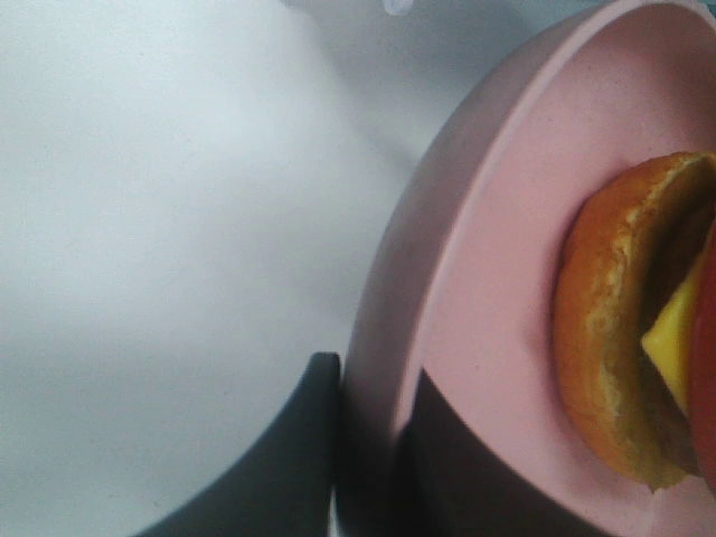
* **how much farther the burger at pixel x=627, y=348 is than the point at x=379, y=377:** 2 inches.
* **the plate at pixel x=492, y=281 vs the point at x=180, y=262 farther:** The point at x=180, y=262.
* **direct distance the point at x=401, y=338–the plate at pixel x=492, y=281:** 3 inches.
